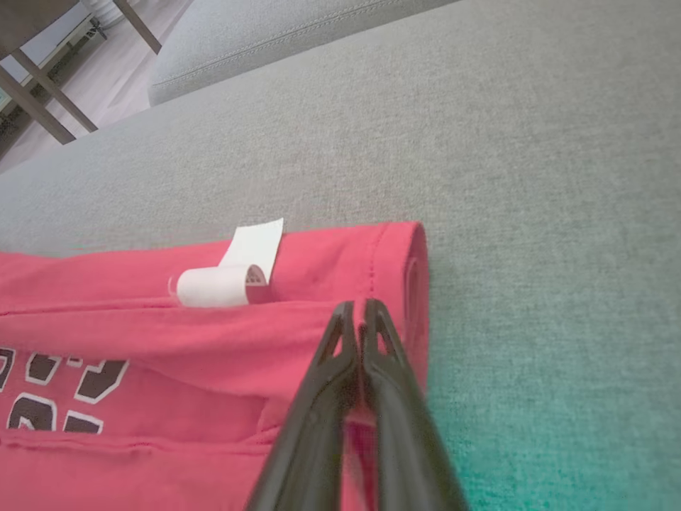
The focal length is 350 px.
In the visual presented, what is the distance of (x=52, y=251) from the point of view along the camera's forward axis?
0.860 feet

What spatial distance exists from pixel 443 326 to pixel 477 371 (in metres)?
0.020

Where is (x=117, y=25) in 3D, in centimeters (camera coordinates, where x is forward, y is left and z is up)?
(281.8, 171.7, 177.2)

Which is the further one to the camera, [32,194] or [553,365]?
[32,194]

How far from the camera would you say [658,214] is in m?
0.121

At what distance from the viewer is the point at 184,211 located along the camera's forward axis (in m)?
0.223

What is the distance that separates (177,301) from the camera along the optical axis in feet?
0.450

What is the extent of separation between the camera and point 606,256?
119 millimetres

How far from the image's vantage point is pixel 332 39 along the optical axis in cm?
46.8

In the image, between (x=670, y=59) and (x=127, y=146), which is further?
(x=127, y=146)

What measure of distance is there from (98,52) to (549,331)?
3287 millimetres

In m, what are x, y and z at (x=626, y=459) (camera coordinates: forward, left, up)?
(0.089, -0.081, -0.058)

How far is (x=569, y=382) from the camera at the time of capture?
103mm

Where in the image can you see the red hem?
(356, 319)

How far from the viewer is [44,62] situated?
89.62 inches

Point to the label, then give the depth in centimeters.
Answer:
(224, 279), 12.5 centimeters

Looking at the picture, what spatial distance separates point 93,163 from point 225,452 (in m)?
0.329

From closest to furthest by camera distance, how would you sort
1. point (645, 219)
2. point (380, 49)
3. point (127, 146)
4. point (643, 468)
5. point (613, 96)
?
point (643, 468), point (645, 219), point (613, 96), point (380, 49), point (127, 146)

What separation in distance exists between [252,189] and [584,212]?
166mm
